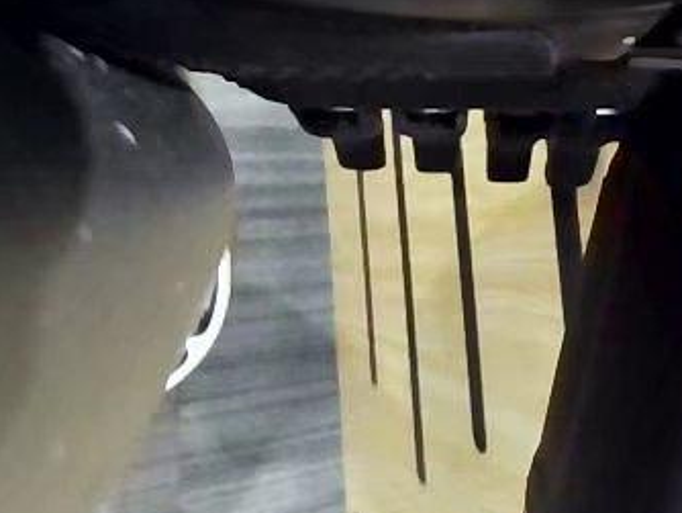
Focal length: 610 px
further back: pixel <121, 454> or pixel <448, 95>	Pixel <121, 454>.
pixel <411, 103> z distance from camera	0.076 meters.
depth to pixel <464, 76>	0.066 meters.
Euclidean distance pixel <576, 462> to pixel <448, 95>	0.044 meters.
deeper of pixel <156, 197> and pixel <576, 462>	Pixel <156, 197>.
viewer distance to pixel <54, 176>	0.077 meters.
